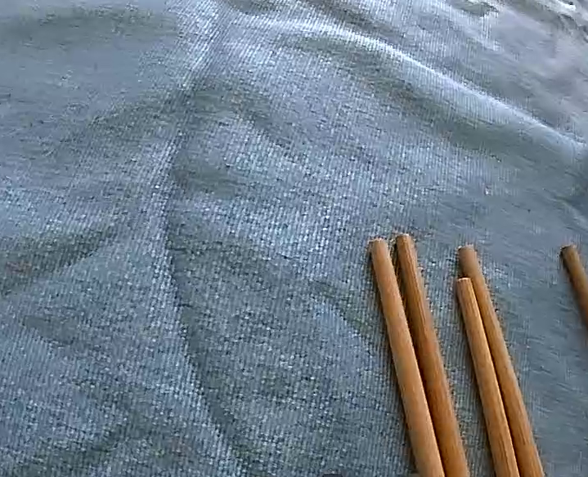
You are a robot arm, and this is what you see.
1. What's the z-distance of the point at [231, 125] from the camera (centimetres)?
Approximately 15.3cm.
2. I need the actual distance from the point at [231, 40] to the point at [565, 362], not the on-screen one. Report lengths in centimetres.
Approximately 16.1cm.
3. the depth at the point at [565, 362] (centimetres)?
Approximately 15.1cm.
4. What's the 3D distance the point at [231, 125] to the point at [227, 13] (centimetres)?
Approximately 5.4cm.
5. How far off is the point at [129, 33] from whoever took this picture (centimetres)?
Approximately 15.9cm.
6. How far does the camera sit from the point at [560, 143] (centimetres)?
Approximately 19.5cm.
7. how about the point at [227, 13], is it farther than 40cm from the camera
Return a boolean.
False
